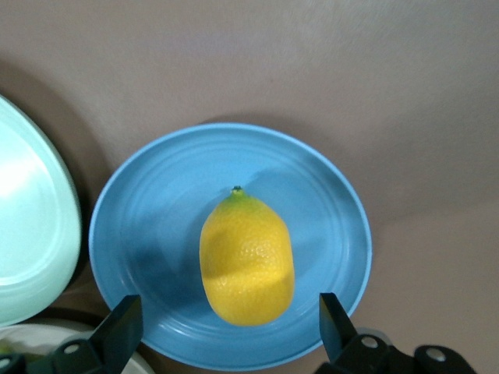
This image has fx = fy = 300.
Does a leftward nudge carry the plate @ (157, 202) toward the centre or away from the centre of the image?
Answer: away from the centre
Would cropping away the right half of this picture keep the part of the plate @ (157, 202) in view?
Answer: yes
